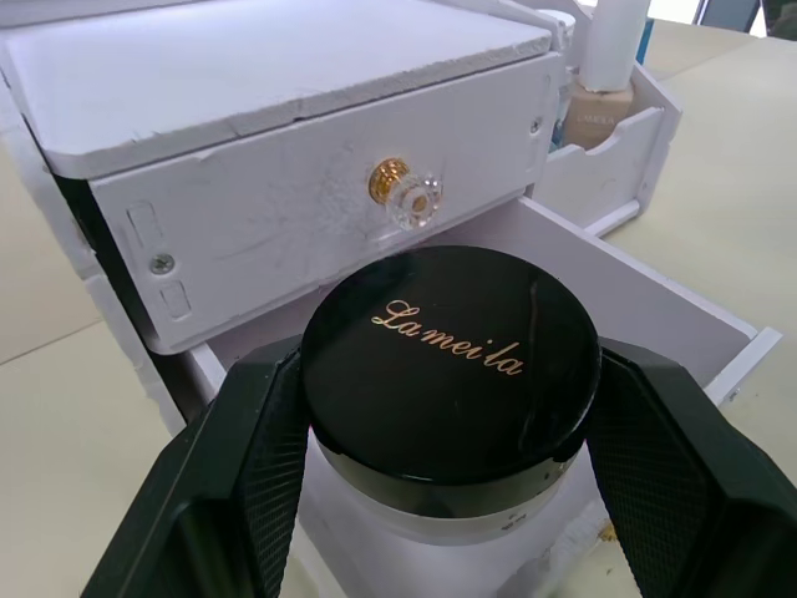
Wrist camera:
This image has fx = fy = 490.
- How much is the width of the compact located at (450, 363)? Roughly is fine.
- 2in
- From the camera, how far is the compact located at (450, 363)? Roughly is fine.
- 3in
